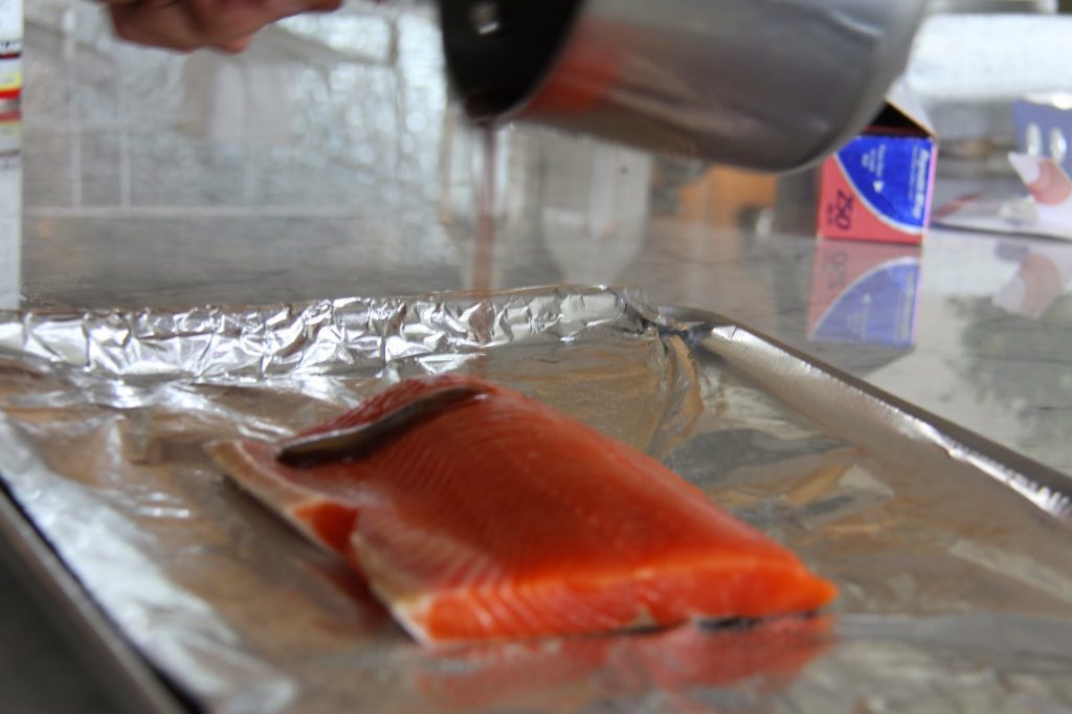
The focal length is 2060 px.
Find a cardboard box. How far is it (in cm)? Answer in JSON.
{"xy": [881, 179], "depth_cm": 123.9}
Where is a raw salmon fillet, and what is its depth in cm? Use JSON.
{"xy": [522, 526], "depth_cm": 72.9}
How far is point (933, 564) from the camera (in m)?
0.765
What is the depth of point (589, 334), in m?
0.965
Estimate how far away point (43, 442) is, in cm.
79.8
